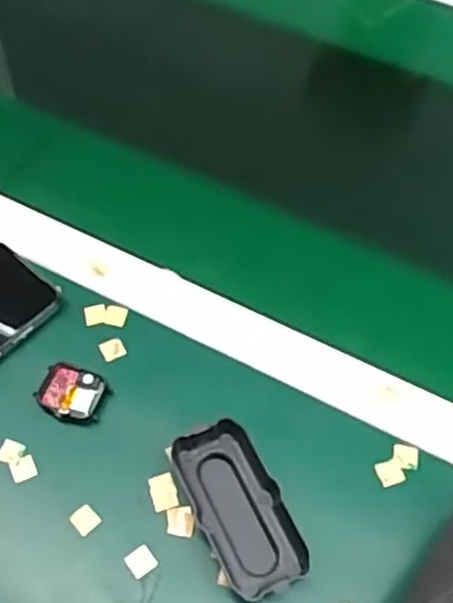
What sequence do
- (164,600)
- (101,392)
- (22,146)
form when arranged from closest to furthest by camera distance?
1. (164,600)
2. (101,392)
3. (22,146)

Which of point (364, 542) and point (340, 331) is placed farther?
point (340, 331)

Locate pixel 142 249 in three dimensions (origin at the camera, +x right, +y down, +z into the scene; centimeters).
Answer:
(-6.6, -4.0, 57.1)

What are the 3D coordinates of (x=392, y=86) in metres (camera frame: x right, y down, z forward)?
(0.150, -0.194, 0.707)

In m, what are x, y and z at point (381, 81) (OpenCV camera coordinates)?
(0.141, -0.200, 0.709)

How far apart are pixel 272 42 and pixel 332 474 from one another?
43.7 cm

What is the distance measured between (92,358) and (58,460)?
3.16 inches

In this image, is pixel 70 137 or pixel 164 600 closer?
pixel 164 600

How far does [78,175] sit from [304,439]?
0.281 meters

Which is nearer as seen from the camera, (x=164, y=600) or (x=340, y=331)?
(x=164, y=600)

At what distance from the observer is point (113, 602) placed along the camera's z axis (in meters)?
0.423

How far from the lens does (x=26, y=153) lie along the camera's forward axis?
603mm

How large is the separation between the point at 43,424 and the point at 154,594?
137 millimetres

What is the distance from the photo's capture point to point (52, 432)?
479 mm

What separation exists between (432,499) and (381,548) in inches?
1.90

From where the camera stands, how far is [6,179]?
1.949 ft

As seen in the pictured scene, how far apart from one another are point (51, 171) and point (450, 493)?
0.387 m

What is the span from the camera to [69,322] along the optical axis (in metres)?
0.533

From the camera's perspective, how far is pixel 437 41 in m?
0.772

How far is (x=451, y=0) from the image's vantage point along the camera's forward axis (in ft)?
2.546

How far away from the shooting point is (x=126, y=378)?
51.0cm

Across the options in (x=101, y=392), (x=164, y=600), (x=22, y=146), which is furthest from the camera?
(x=22, y=146)

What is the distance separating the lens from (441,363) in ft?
1.735
